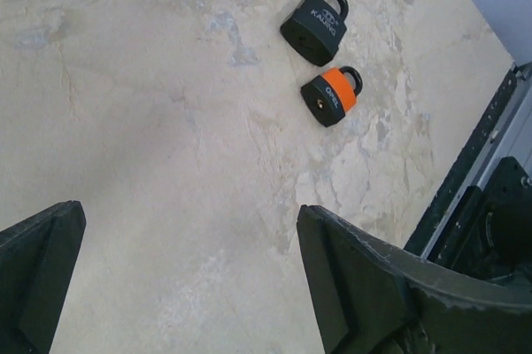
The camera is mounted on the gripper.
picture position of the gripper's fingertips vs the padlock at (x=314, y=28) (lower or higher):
lower
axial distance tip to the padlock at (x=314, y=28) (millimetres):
233
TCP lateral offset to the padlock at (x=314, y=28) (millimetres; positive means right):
105
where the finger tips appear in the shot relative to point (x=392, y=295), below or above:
above
